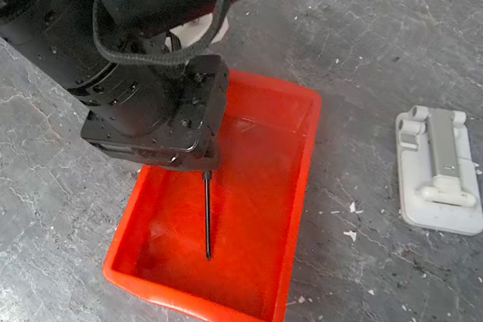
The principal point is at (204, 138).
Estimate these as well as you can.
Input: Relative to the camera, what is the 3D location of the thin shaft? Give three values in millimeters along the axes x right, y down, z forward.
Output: 16, 59, 325
